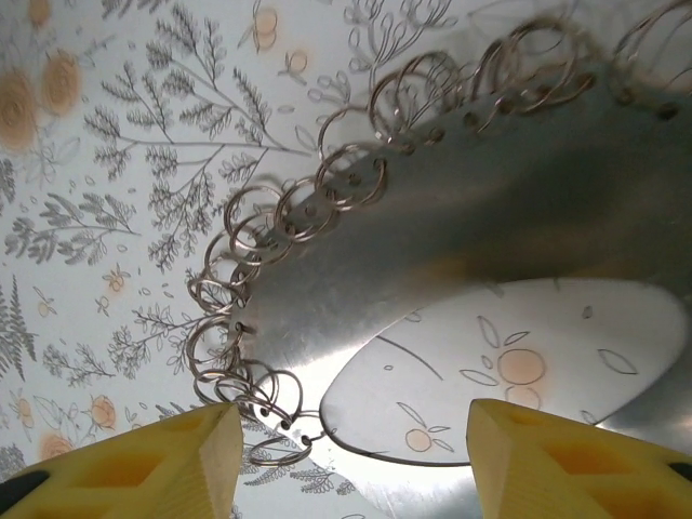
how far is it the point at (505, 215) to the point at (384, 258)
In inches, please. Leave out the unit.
1.5
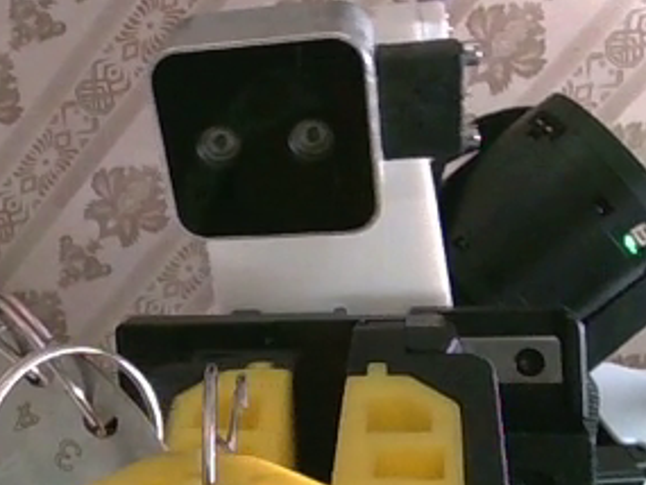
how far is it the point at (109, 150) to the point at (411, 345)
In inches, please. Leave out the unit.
21.0
